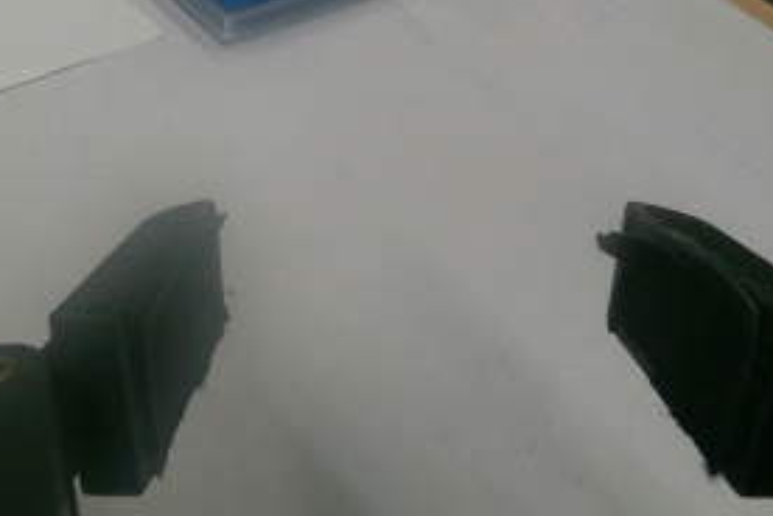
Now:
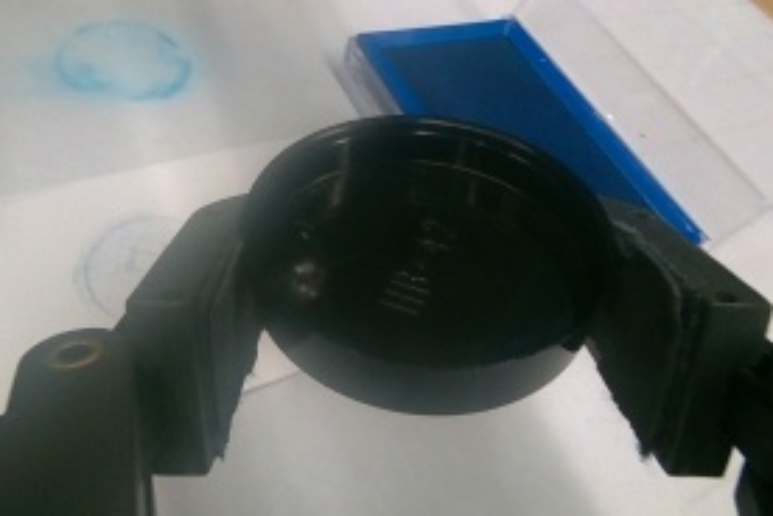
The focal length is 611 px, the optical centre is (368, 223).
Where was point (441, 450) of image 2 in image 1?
[161, 123]
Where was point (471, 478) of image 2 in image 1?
[192, 137]
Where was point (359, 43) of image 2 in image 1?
out of view
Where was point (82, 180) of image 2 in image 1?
out of view
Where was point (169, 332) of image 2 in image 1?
on the gripper
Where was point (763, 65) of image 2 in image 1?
out of view
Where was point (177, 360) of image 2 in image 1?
on the gripper
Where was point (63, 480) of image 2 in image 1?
on the gripper
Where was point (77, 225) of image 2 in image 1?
out of view
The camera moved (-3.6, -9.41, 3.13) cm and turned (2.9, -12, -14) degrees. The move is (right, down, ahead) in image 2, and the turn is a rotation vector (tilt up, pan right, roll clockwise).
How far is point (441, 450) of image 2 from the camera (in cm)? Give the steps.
In image 1: (161, 123)
Lens distortion: small
With the camera's turn undone = (161, 123) rotated by (-2.9, 12, 14) degrees = (321, 128)
Shift in y = 128 - 450 = -322 px
Pixels from centre = 128 - 223 = -95 px
Depth = (focal length × move down - pixels from centre × move ahead) / shift = (611 × (-9.41) - (-95) × 3.13) / (-322) = (-5749.51 - (-297.35)) / (-322) = -5452.16 / (-322) = 16.9 cm
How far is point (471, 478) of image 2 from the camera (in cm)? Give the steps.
In image 1: (192, 137)
Lens distortion: small
With the camera's turn undone = (192, 137) rotated by (-2.9, 12, 14) degrees = (345, 147)
Shift in y = 147 - 478 = -331 px
Pixels from centre = 147 - 223 = -76 px
Depth = (focal length × move down - pixels from centre × move ahead) / shift = (611 × (-9.41) - (-76) × 3.13) / (-331) = (-5749.51 - (-237.88)) / (-331) = -5511.63 / (-331) = 16.7 cm
